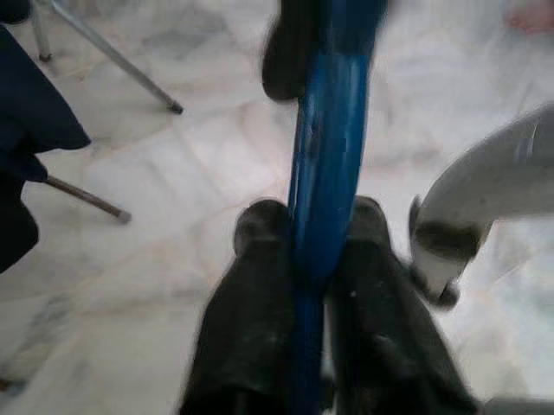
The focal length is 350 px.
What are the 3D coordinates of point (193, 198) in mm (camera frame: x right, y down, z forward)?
(-210, -26, 858)

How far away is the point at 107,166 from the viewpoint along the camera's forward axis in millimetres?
900

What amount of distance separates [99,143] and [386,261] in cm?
101.0

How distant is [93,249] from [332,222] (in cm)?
89.1

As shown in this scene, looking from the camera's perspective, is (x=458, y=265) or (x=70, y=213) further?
(x=70, y=213)

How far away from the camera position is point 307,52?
0.244 ft

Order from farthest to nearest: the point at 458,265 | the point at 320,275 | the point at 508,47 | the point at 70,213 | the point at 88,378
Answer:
1. the point at 508,47
2. the point at 70,213
3. the point at 88,378
4. the point at 458,265
5. the point at 320,275

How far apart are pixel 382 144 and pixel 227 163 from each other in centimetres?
39.6

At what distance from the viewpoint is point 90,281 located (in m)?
0.81

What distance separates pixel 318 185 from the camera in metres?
0.07

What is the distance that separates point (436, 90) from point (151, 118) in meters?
0.78

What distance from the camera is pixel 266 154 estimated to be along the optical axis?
2.930 ft

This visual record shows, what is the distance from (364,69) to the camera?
0.07 meters

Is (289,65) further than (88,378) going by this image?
No

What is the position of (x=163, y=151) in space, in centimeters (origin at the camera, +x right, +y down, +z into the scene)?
(-30.2, -15.0, 90.9)

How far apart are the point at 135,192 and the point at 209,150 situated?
0.21 meters

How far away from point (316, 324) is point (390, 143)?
2.897 ft

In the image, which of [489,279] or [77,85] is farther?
[77,85]

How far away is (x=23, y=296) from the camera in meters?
0.81

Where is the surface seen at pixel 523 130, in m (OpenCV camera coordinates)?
(0.193, -0.062, 0.276)

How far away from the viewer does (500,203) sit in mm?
306

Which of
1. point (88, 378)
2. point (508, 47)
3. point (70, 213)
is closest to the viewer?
point (88, 378)

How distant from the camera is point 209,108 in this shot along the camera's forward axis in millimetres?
949
